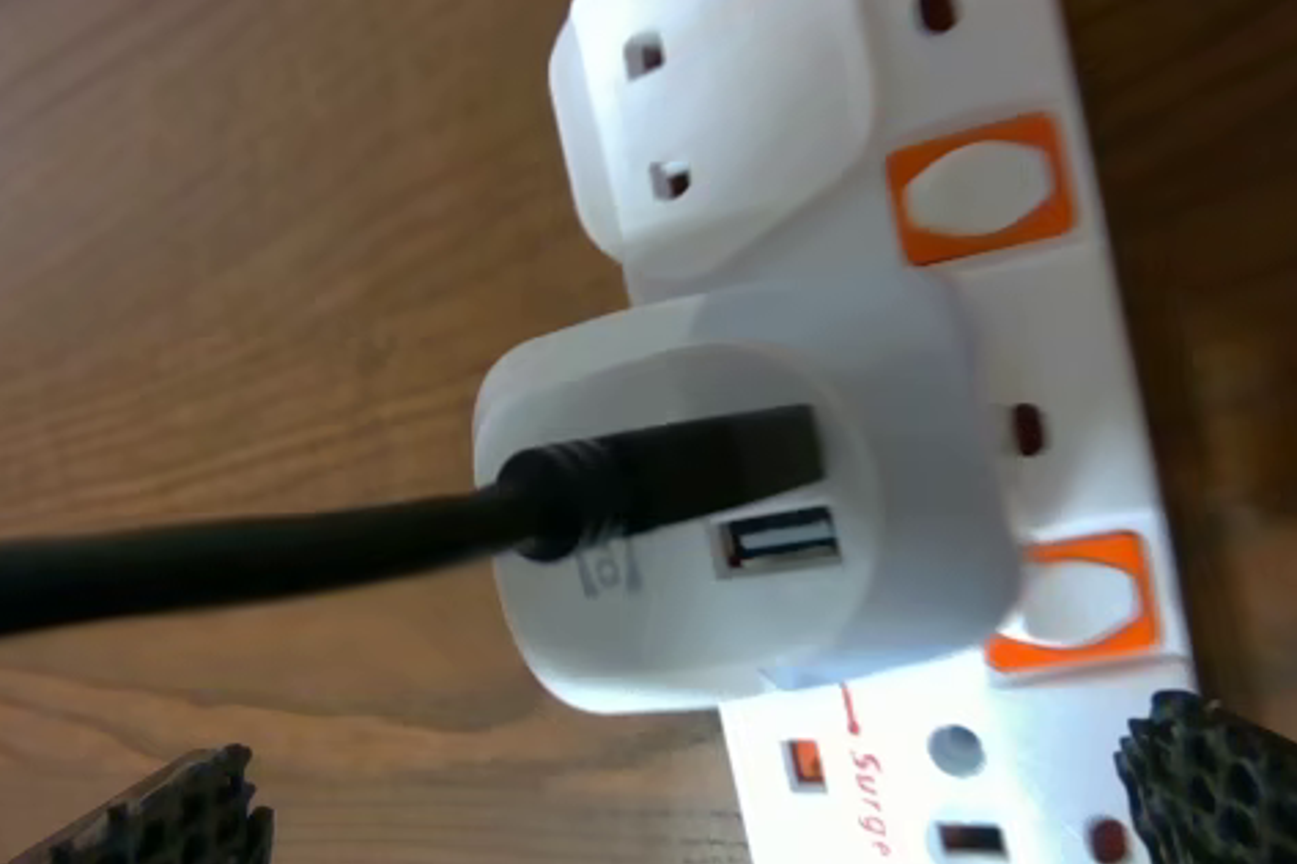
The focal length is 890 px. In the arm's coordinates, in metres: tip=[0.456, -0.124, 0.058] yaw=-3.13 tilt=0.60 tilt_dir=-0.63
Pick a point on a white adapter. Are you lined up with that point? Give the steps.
White adapter: at (834, 585)
Spot straight below the gripper: (795, 690)
Error right in the image ~ 0.016 m
Error up in the image ~ 0.024 m
Image right, in the arm's axes = (cos(yaw), sin(yaw)) = (cos(-3.13), sin(-3.13)) = (-1.000, -0.012)
Image up, in the arm's axes = (-sin(yaw), cos(yaw)) = (0.012, -1.000)
Move = error right * image right + error up * image up = 0.016 * (-1.000, -0.012) + 0.024 * (0.012, -1.000) = (-0.016, -0.024) m
New position = tip + move = (0.456, -0.124) + (-0.016, -0.024) = (0.440, -0.148) m
Distance to move = sqrt((-0.016)**2 + (-0.024)**2) = 0.029 m
Lined up (within 0.02 m)? 0.029 >= 0.02, so no
